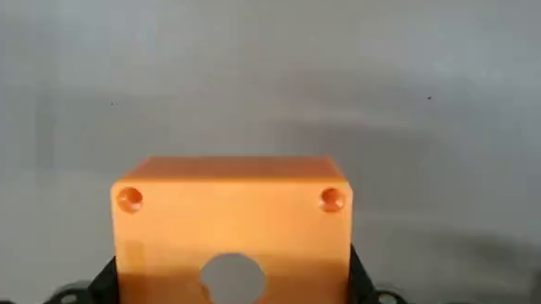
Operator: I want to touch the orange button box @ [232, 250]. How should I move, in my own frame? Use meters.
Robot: left: 0.000 metres, then up: 0.018 metres, then back: 0.037 metres
